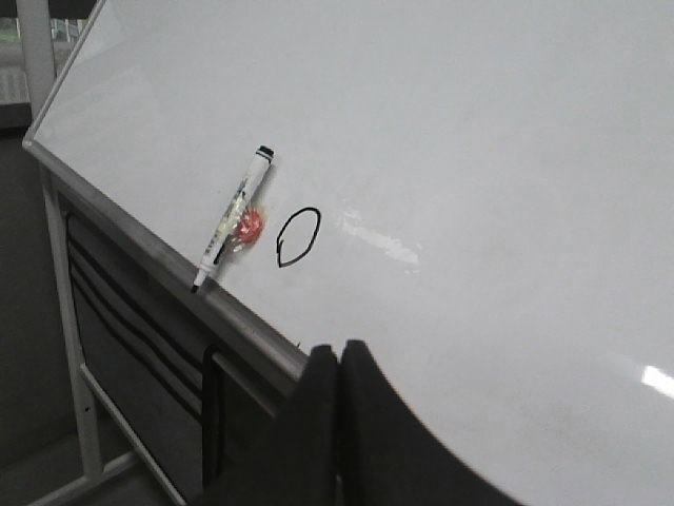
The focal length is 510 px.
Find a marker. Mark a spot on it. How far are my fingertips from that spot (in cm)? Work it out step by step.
Where the fingertips would meet: at (344, 382), depth ≈ 11.7 cm
Marker: at (263, 157), depth ≈ 44.2 cm
Forward = object depth - fingertip depth = 44.2 - 11.7 = 32.5 cm
Right of the fingertips ≈ -6.7 cm
Down from the fingertips ≈ -10.4 cm
Distance = √(forward² + right² + down²) = √(32.5² + (-6.7)² + (-10.4)²) = 34.8 cm
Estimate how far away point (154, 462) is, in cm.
80.6
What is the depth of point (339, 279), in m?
0.390
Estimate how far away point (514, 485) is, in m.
0.289
